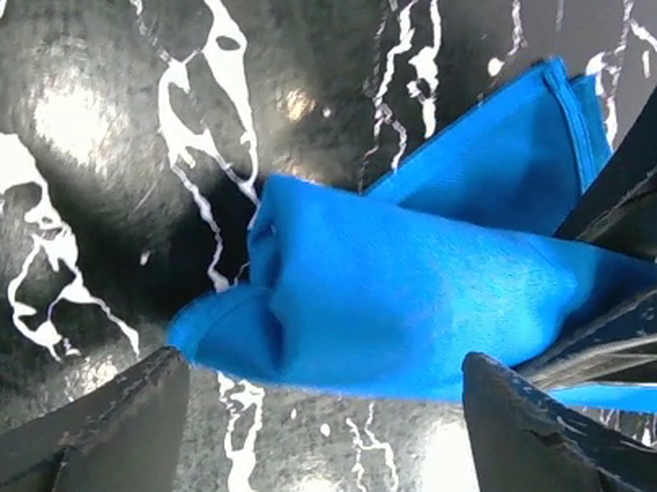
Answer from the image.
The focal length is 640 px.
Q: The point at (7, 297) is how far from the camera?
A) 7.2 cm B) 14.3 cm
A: B
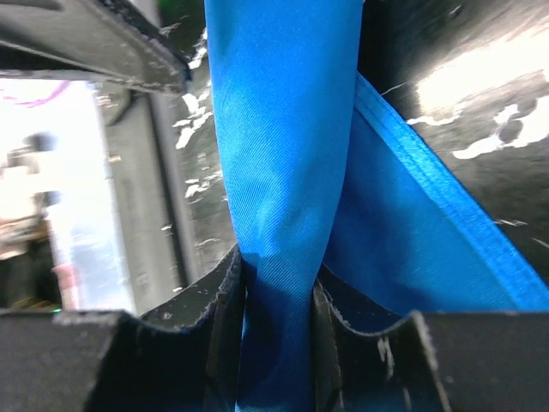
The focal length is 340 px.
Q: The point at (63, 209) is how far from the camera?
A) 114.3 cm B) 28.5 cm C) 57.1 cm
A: C
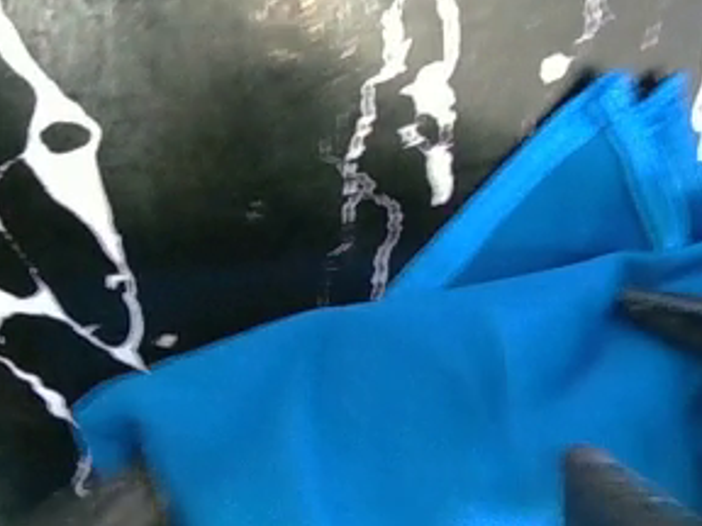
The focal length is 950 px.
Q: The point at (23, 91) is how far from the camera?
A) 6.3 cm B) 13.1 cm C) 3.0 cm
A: B
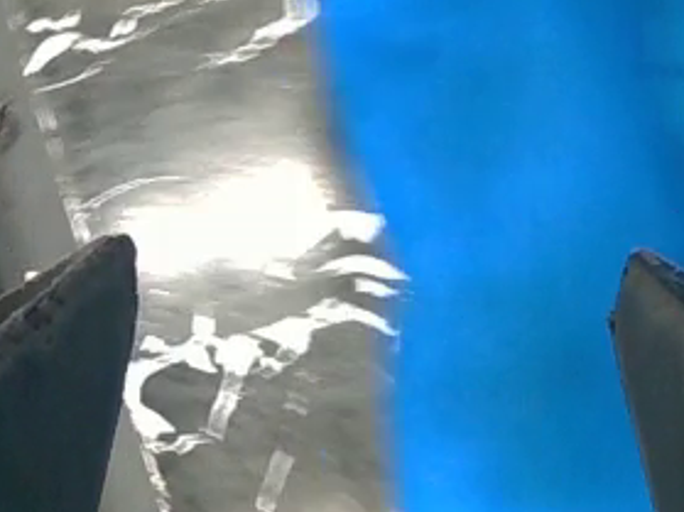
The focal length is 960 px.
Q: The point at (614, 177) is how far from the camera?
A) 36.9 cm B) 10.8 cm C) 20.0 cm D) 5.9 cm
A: C
